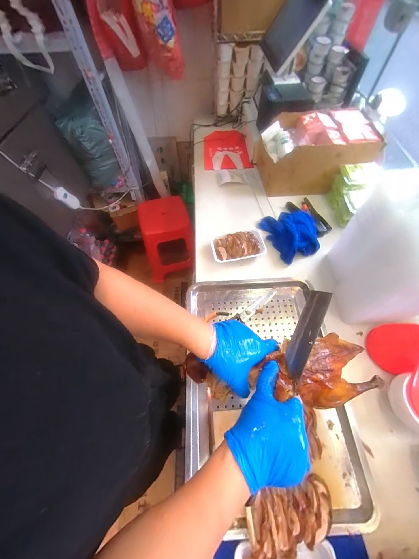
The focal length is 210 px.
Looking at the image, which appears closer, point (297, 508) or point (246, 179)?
point (297, 508)

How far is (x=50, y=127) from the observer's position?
104.0cm

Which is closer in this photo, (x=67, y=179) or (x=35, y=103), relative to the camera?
(x=35, y=103)

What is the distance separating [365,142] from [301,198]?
0.751 feet

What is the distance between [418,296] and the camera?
1.445 feet

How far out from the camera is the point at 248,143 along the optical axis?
3.117 ft

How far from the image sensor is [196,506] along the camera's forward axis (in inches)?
8.88

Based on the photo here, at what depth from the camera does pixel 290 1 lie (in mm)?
680

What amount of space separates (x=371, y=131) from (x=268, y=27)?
0.52 m

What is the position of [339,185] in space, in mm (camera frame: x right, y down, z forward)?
(445, -324, 733)

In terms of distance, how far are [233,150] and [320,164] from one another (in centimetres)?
41.7

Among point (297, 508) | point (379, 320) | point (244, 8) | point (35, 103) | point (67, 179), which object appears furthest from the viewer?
point (67, 179)

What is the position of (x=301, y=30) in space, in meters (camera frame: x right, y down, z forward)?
(0.275, -0.744, 0.639)

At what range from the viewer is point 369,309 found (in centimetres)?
51.8

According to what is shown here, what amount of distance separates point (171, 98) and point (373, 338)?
1389mm

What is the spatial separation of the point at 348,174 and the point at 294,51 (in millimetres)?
386

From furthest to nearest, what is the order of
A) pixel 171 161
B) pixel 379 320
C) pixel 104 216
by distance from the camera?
pixel 171 161 → pixel 104 216 → pixel 379 320

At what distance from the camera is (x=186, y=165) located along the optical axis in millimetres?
1498

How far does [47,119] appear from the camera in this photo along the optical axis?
3.337 ft

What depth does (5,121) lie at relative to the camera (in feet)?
3.42

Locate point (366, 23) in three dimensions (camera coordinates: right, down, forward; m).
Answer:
(0.562, -0.914, 0.764)

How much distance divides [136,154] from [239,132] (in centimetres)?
71.1

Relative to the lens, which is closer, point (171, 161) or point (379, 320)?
point (379, 320)
